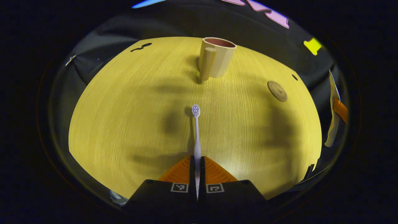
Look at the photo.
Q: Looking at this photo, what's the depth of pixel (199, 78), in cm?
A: Approx. 21.0 cm.
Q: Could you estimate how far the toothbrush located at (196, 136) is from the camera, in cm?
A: Approx. 14.5 cm.
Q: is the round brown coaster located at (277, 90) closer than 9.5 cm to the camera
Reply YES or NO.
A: NO.
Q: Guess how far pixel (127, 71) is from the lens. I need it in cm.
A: Approx. 20.3 cm.
